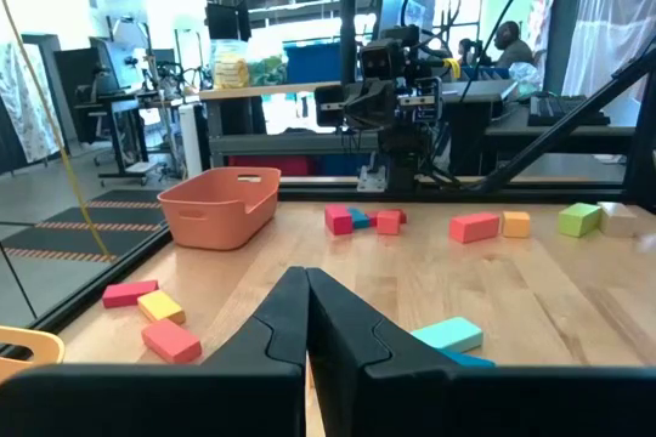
Sweeping a vertical line from the image's left edge toward its right, would it reach the small light-blue block at (454, 335) before the orange block at (168, 339)?
no
If someone named the wrong side of the orange block at (168, 339) for the small light-blue block at (454, 335) from the camera's view, which side would the error say: left or right?
left
